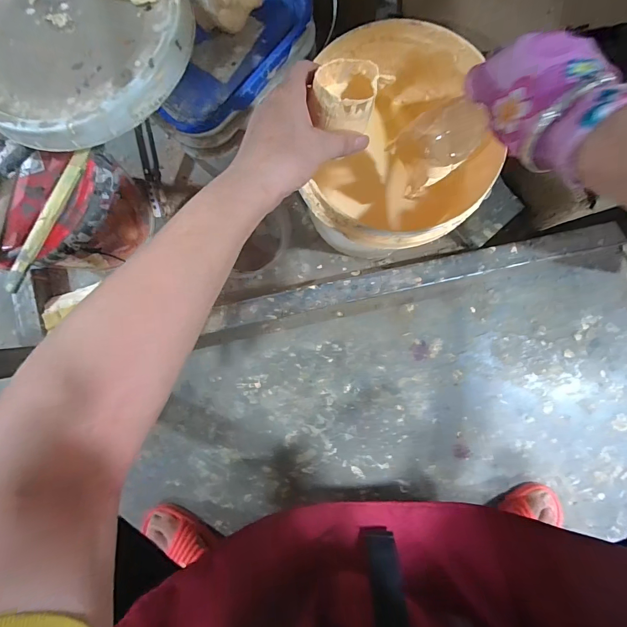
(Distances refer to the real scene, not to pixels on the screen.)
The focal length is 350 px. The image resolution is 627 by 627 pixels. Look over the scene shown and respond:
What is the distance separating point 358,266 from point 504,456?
38.4cm

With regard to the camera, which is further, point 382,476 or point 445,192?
point 382,476

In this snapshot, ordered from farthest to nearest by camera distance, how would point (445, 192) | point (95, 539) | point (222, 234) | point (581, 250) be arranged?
point (581, 250) > point (445, 192) > point (222, 234) > point (95, 539)

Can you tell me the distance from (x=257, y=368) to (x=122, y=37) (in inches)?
16.90

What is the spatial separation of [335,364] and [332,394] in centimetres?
4.8

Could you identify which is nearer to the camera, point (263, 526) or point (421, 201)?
point (263, 526)

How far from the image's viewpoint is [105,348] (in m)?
0.174

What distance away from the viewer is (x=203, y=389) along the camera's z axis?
568 millimetres

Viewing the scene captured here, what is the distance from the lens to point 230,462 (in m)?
0.561

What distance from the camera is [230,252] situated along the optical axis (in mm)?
234

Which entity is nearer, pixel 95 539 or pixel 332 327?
pixel 95 539

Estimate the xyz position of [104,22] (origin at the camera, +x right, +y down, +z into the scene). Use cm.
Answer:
(-19.7, -27.3, 33.0)

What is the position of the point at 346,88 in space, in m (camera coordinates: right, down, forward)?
(0.029, -0.197, 0.307)

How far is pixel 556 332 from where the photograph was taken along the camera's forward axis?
572 millimetres

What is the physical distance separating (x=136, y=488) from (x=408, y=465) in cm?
44.3

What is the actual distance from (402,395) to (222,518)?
14.02 inches

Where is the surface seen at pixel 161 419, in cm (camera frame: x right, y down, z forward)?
(-24.0, 16.7, 55.4)

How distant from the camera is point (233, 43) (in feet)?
1.216

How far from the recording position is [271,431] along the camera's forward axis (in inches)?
22.36

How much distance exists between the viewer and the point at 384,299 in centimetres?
57.2

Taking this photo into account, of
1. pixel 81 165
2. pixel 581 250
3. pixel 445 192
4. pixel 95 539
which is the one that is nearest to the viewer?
pixel 95 539

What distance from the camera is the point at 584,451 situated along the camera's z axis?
574mm

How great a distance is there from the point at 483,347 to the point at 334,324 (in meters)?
0.247
